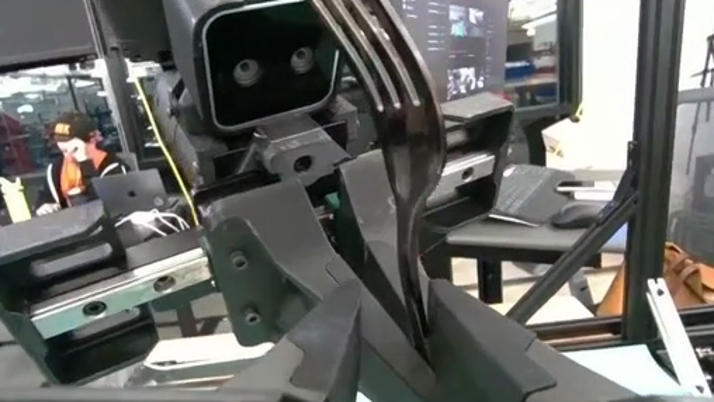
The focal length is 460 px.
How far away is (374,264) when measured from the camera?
0.408ft

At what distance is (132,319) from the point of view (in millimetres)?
147

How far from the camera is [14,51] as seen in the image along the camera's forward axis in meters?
2.982

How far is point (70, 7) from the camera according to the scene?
2.983 metres

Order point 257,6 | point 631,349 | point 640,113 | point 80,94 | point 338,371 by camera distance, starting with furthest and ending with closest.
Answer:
point 80,94 > point 631,349 > point 640,113 > point 257,6 > point 338,371

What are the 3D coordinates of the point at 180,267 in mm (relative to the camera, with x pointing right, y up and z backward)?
(-54, -20, -137)

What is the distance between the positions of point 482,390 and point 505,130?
5.26 inches

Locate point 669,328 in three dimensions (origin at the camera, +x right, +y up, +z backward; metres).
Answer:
(0.396, -0.161, -0.572)

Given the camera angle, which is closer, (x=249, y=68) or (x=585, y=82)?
(x=249, y=68)

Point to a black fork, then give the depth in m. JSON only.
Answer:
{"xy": [405, 172], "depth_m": 0.100}

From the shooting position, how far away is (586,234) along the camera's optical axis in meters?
0.594

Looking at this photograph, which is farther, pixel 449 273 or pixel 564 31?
pixel 564 31

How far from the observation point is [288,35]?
0.140m

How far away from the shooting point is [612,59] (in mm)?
3183

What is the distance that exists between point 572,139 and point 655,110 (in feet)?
8.979

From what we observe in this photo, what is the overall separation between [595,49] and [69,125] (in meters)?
3.409

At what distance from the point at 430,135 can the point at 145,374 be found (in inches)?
28.09

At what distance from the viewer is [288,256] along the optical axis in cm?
12.9
